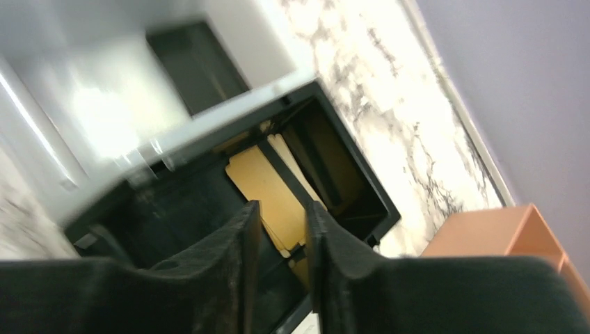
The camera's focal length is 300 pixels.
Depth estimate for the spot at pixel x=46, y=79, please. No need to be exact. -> 22 cm
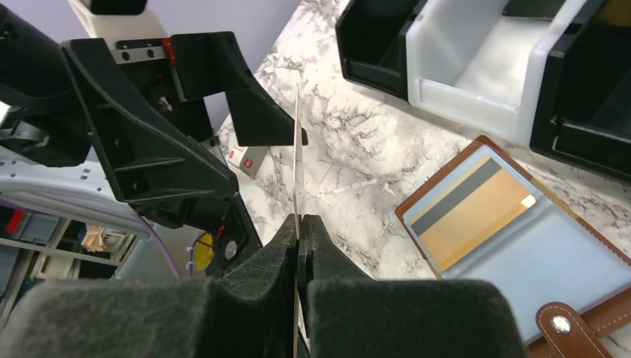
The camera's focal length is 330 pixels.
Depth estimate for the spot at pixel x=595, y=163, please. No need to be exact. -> 19 cm
